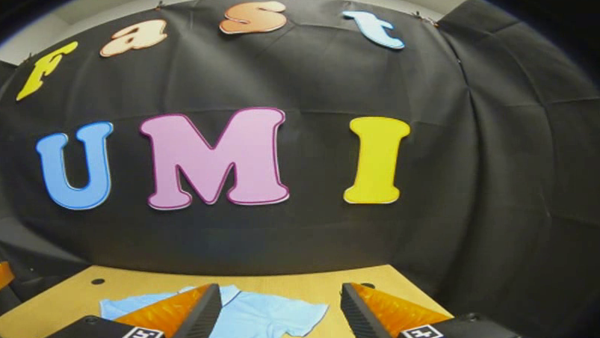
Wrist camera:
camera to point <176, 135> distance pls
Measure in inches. About 19.7 in
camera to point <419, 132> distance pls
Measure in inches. About 23.6 in
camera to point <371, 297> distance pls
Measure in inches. About 4.3 in
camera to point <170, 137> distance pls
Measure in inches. About 19.5 in
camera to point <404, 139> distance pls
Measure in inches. About 23.5 in
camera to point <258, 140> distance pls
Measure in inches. About 21.3 in
